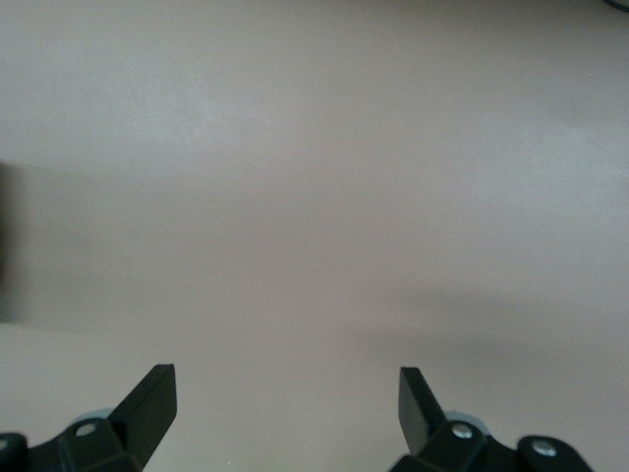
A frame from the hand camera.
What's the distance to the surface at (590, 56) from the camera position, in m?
0.533 meters.
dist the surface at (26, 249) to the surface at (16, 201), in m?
Close to 0.077 meters.
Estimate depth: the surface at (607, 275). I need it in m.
It's about 0.575 meters away.
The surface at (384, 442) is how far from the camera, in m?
About 0.623 meters from the camera.
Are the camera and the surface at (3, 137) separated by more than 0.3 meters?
Yes
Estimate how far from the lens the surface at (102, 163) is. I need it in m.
Close to 0.575 meters.
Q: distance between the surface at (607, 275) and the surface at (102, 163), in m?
Roughly 0.789 meters in a straight line.
